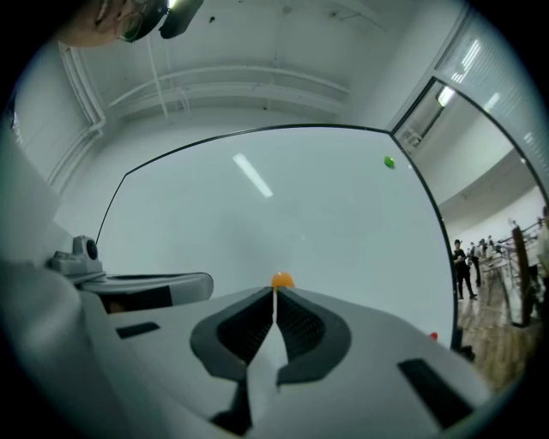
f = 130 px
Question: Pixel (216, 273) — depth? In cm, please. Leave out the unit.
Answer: 18.7

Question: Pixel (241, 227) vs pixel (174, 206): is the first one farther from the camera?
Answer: No.

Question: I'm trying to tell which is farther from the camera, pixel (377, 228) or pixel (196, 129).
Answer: pixel (196, 129)

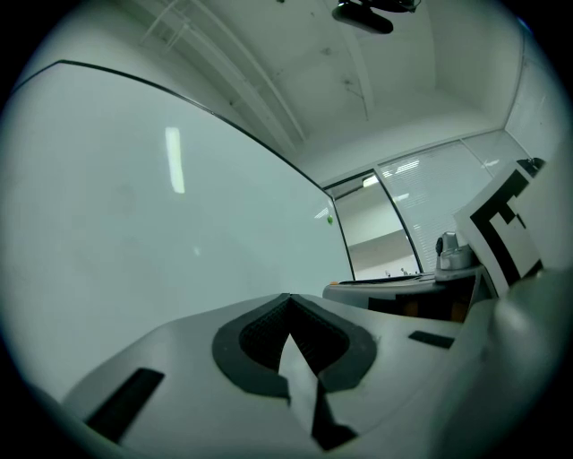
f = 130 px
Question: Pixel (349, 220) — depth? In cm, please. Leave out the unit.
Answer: 296.9

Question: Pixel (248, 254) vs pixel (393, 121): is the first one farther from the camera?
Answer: No.

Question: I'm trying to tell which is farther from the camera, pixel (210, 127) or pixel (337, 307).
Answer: pixel (210, 127)

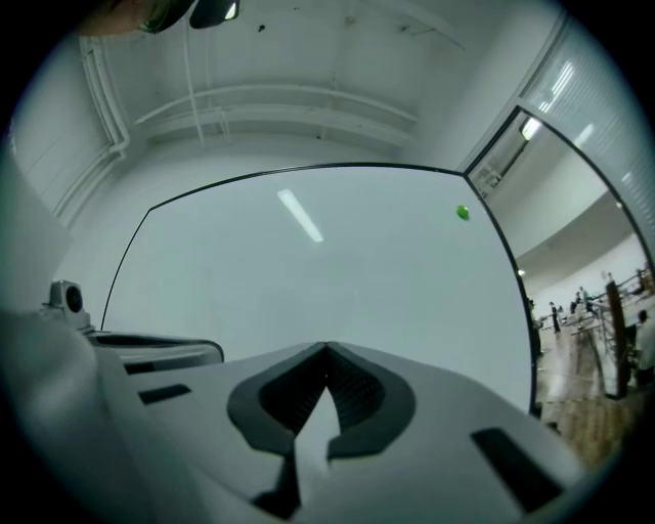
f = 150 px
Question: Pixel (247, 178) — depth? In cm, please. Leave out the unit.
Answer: 36.9

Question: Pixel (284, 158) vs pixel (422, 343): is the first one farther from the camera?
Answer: Yes.

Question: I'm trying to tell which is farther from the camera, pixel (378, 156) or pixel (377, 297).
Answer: pixel (378, 156)

